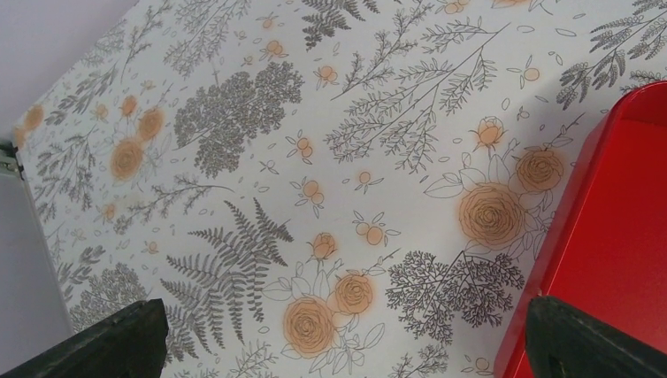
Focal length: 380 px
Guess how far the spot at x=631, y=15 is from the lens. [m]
Around 0.236m.
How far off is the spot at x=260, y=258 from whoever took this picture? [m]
Around 0.297m.
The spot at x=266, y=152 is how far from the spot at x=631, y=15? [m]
Around 0.266m.
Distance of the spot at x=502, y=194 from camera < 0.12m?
No.
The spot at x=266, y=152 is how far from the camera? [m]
Around 0.312m.
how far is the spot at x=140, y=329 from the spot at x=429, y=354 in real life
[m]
Around 0.203m.
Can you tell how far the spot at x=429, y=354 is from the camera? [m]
Around 0.243m.
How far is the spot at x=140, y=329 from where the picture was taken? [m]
Around 0.085m.
